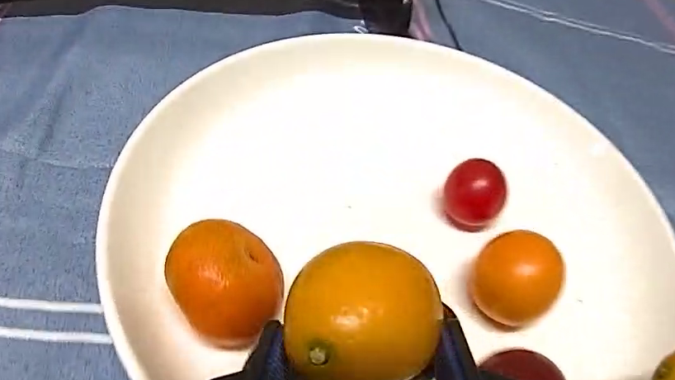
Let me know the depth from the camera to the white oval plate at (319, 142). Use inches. 10.0 inches.
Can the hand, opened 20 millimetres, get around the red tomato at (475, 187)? Nope.
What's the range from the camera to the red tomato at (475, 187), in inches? 8.7 inches.
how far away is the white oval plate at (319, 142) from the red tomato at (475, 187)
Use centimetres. 8.2 centimetres.
